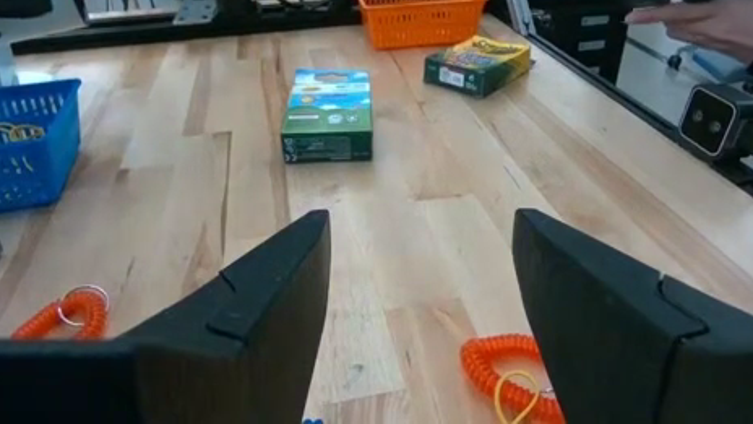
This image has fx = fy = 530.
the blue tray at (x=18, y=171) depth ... 35.6 cm
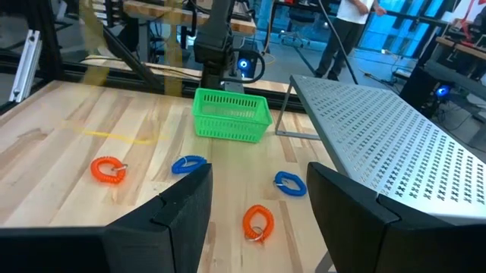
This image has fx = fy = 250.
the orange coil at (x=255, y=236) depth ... 32.3 cm
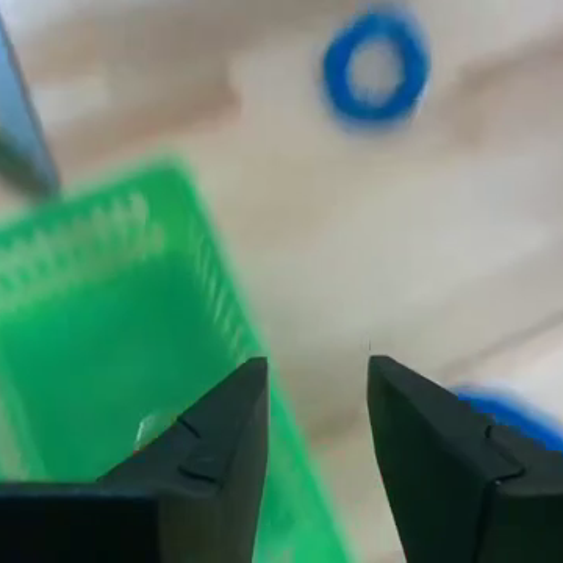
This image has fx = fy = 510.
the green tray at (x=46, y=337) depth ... 20.4 cm
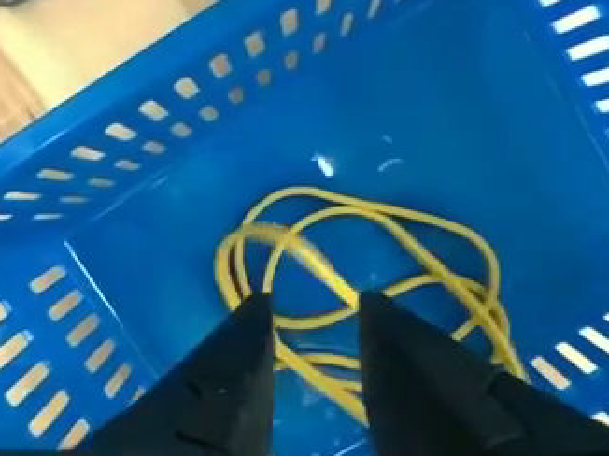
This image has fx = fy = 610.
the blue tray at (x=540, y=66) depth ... 14.5 cm
